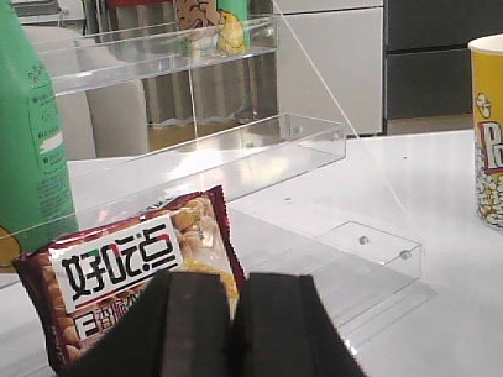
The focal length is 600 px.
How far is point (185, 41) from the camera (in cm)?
49.5
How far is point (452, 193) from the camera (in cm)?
69.6
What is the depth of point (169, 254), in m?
0.372
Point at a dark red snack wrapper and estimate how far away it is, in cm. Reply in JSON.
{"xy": [83, 279], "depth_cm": 34.2}
